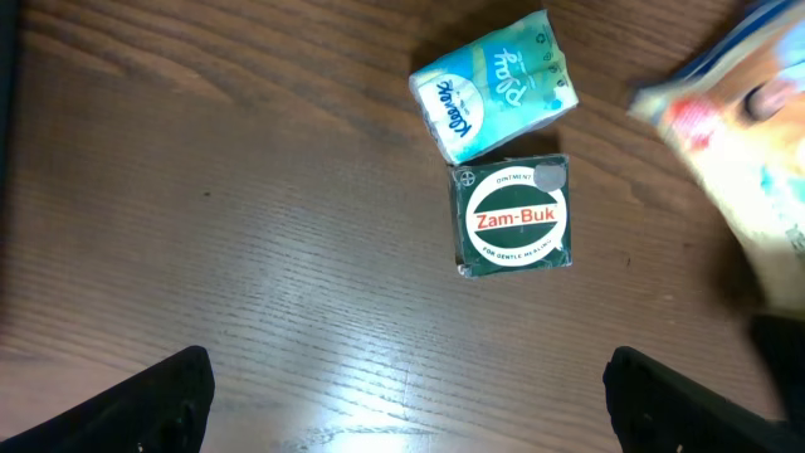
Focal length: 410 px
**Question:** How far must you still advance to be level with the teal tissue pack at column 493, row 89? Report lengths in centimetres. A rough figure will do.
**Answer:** ~14 centimetres

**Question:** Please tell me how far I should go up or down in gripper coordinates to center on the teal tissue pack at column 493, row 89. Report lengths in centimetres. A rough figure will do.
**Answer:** Up by 4 centimetres

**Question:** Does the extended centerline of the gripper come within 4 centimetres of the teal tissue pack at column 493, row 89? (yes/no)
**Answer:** No

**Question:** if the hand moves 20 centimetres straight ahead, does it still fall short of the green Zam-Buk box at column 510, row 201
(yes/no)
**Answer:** No

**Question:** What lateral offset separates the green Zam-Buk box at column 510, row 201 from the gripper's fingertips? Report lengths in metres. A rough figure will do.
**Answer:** Right by 0.06 metres

